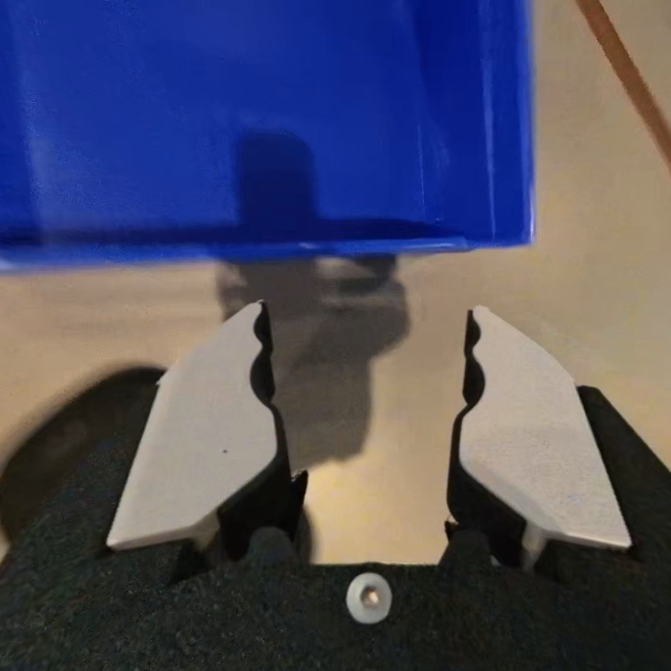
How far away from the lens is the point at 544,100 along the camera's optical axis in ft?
0.92

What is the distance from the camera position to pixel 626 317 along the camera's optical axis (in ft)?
0.97

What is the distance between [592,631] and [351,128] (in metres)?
0.28

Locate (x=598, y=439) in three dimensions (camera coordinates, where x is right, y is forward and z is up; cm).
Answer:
(5.3, 7.1, -2.1)

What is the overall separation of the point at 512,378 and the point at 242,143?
0.23 metres

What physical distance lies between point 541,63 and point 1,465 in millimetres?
454

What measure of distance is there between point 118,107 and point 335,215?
5.54 inches

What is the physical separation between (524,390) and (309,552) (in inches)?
9.25

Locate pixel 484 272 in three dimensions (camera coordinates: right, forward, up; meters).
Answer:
(0.115, 0.278, 0.048)

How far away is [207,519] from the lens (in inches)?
2.49

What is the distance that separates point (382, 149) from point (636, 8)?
0.26m

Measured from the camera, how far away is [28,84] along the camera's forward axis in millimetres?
231

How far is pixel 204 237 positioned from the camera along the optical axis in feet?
0.82

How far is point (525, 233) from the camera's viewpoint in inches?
6.85

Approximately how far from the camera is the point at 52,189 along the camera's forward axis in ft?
0.77

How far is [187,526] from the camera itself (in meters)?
0.06

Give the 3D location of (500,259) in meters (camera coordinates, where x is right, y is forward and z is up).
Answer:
(0.128, 0.279, 0.058)

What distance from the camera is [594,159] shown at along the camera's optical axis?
0.947 ft
